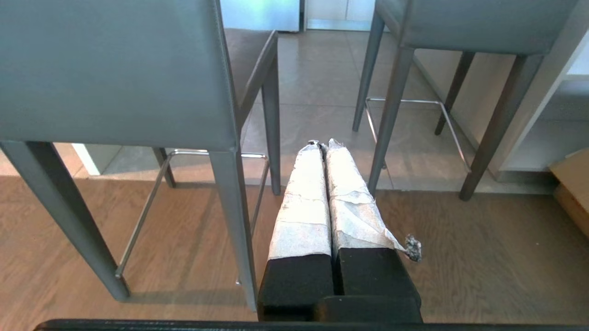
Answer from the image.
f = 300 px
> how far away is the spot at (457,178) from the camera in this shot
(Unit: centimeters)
Somewhere near 115.2cm.
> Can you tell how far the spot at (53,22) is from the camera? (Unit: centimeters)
Around 31.3cm.
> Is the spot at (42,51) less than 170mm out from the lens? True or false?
false
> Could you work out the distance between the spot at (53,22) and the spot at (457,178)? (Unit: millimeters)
About 1231mm apart.
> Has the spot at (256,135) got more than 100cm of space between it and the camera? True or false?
true
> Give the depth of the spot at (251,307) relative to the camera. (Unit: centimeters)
It's about 76.8cm away.
